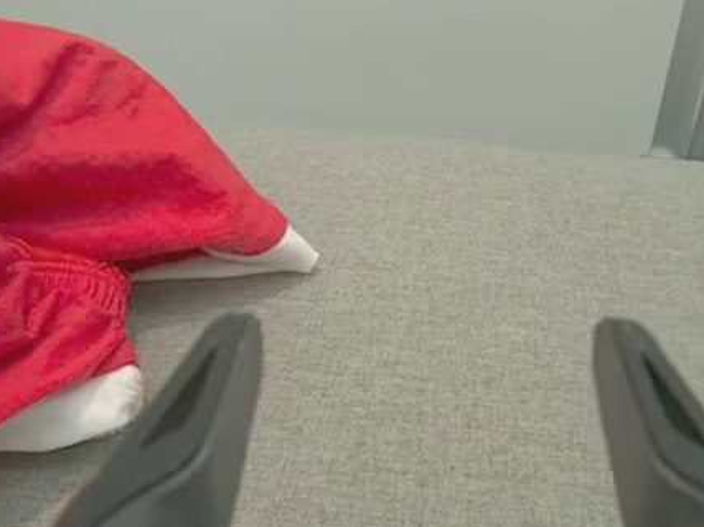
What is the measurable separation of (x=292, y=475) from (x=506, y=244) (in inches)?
5.67

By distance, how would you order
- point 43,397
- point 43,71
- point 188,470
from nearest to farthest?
point 188,470 < point 43,397 < point 43,71

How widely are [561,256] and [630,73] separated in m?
0.437

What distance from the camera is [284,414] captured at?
0.805 feet

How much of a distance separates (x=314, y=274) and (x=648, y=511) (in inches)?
9.21

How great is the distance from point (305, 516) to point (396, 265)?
0.122 m

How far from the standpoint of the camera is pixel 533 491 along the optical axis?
219 millimetres

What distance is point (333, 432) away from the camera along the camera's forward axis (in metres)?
0.238

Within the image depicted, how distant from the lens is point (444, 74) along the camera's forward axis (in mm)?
714

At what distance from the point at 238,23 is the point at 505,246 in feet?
1.521

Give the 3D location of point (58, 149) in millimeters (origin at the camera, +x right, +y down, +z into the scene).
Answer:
(-89, -35, 250)

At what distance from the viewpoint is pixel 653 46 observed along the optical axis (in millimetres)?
679

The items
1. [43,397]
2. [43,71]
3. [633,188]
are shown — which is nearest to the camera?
[43,397]

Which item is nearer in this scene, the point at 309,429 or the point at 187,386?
the point at 187,386

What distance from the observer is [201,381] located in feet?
0.309

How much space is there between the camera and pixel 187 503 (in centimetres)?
8.1

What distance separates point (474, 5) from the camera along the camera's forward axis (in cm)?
67.9

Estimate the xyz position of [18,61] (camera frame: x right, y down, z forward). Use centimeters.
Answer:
(-9.9, -6.0, 24.8)

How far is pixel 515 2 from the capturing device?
674 mm

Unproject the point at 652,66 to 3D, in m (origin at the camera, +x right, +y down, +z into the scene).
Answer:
(0.259, -0.170, 0.686)

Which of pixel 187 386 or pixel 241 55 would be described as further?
pixel 241 55

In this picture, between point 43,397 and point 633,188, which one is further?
point 633,188

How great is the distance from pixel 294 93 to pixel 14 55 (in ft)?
1.645
